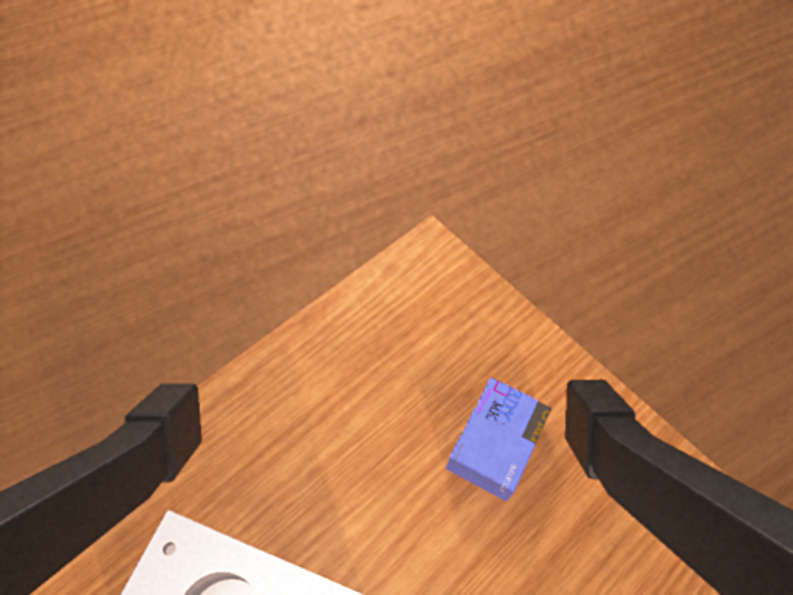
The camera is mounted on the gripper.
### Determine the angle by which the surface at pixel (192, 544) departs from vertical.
about 90 deg

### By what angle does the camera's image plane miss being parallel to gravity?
about 60 deg

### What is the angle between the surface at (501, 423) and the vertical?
about 90 deg

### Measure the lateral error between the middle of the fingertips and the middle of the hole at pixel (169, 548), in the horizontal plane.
about 8 centimetres

